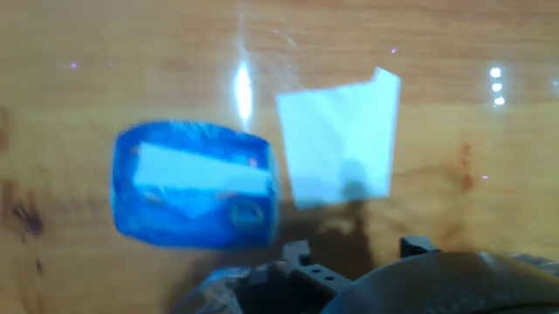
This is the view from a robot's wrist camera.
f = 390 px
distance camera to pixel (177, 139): 0.360 meters.
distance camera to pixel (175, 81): 0.391 meters.
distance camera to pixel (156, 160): 0.351 meters.
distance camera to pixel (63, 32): 0.379 meters.
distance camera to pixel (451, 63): 0.420 meters.
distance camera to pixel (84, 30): 0.381 meters.
